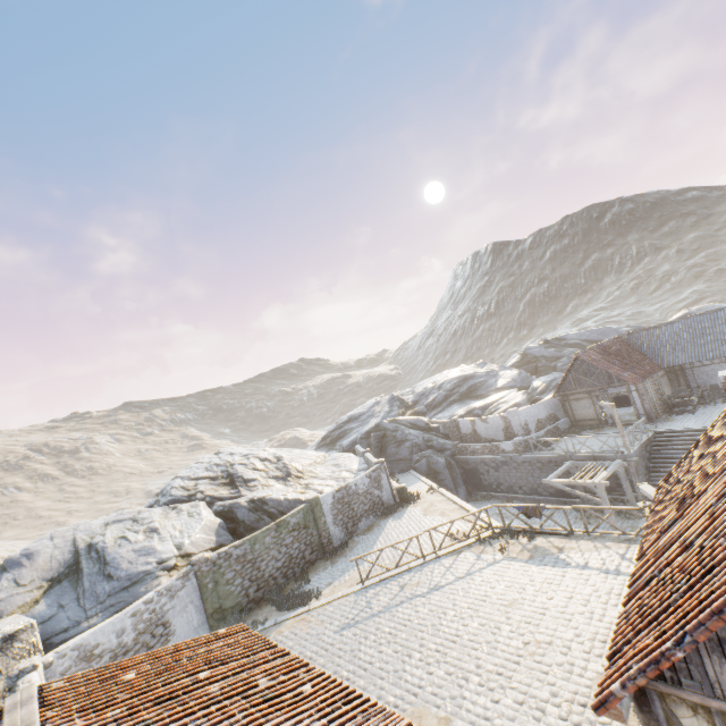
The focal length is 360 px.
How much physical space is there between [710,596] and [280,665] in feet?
24.4

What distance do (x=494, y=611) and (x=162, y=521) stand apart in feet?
54.7

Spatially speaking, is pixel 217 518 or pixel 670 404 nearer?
pixel 217 518

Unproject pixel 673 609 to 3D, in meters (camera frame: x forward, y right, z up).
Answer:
(4.81, 4.11, -3.27)

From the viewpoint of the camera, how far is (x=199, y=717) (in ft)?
19.4

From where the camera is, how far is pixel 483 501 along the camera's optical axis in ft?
95.5

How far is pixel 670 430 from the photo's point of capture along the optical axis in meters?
22.6

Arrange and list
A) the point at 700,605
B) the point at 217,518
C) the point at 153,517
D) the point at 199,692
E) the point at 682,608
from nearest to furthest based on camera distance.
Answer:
1. the point at 700,605
2. the point at 682,608
3. the point at 199,692
4. the point at 153,517
5. the point at 217,518

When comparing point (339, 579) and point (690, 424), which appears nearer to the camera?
point (339, 579)

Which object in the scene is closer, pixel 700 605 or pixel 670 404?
pixel 700 605

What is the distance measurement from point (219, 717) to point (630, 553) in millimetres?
13402

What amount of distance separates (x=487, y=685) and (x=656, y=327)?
101 feet

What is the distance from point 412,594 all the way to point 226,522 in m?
12.2

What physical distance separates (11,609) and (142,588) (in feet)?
15.8

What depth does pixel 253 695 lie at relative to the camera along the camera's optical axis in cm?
649

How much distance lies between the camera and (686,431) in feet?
72.1

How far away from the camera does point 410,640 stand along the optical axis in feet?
38.3

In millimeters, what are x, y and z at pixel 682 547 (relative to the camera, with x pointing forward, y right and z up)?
(5820, 5120, -2956)

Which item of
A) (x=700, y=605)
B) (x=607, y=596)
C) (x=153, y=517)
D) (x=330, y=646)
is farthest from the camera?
(x=153, y=517)

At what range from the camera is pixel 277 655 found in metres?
7.84

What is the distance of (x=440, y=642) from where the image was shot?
11188mm

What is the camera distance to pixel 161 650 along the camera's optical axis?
834 cm

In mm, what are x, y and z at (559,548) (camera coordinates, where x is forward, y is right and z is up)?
(14086, 7637, -7197)
